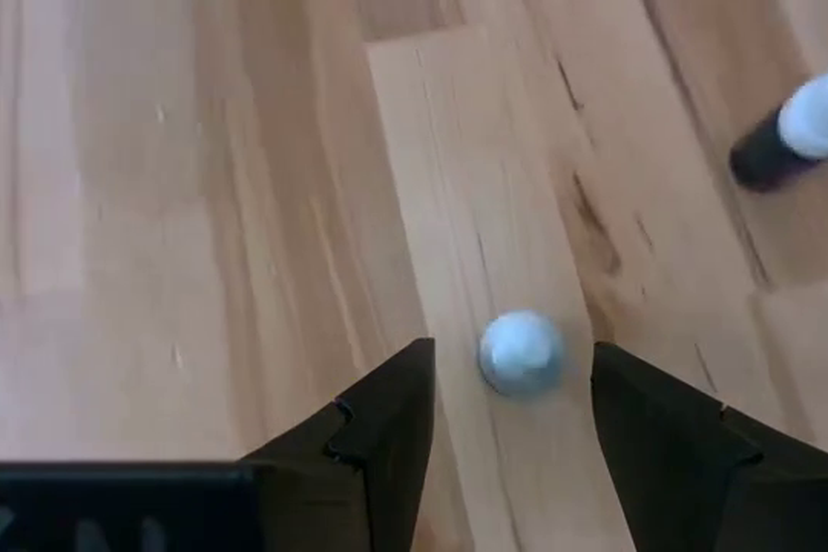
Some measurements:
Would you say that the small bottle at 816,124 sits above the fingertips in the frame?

Yes.

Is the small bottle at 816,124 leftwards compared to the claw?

no

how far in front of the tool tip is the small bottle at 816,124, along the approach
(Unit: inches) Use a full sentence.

Depth-wise, along the approach, the small bottle at 816,124 lies in front of the fingers by 0.9 inches.

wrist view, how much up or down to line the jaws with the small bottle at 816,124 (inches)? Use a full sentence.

The vertical component of the small bottle at 816,124's offset from the gripper axis, in the wrist image, is 2.0 inches up.

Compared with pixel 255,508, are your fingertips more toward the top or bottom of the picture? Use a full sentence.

The fingertips are nearer the top of the picture than pixel 255,508.

